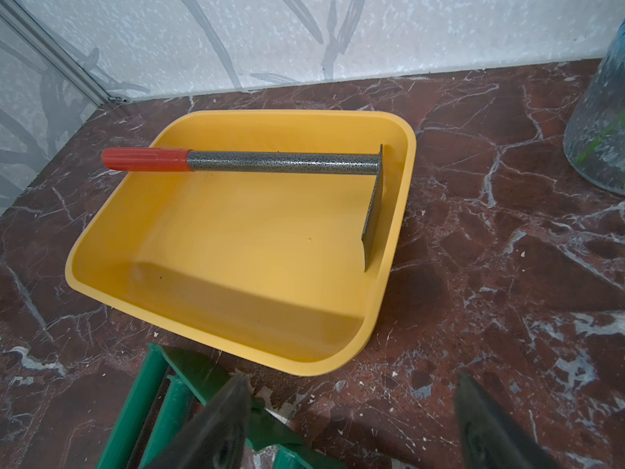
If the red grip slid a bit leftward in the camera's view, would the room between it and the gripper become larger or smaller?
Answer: larger
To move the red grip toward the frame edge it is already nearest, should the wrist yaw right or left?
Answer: right
